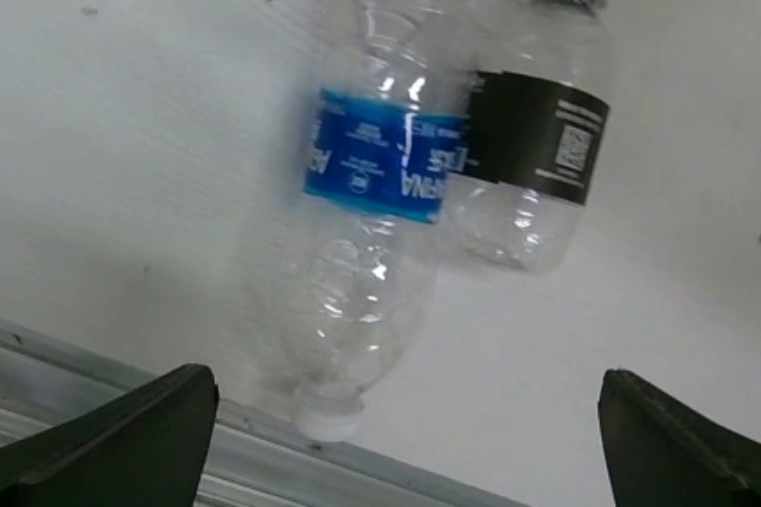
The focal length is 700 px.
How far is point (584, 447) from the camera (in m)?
0.407
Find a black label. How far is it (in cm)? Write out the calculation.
Position in the image: (534, 137)
Opposite edges: (469, 119), (598, 151)
Size in the image = √((598 - 469)² + (151 - 119)²) = 133 px
Actual size ≈ 5.5 cm
Depth = focal length × actual size / size in the image = 700 × 5.5 / 133 = 28.9 cm
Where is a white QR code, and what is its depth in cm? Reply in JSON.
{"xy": [573, 151], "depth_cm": 27.6}
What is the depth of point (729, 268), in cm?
39.1
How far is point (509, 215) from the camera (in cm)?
28.2
